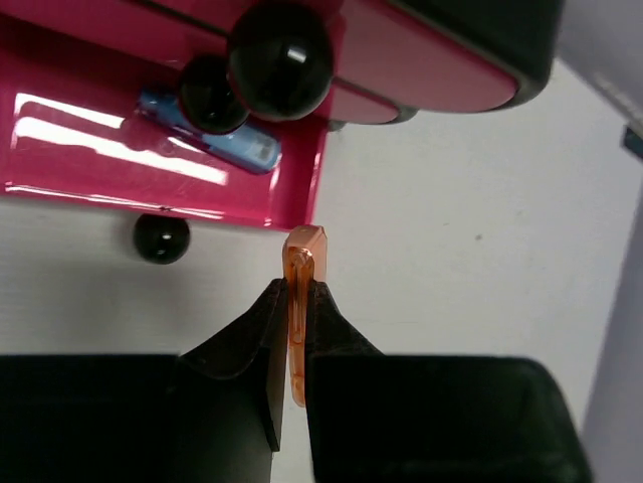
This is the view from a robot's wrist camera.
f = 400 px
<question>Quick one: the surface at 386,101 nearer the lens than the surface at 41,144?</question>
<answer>Yes.</answer>
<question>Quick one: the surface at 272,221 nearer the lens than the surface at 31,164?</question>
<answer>No.</answer>
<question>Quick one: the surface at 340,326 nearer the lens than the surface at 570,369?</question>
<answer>Yes.</answer>
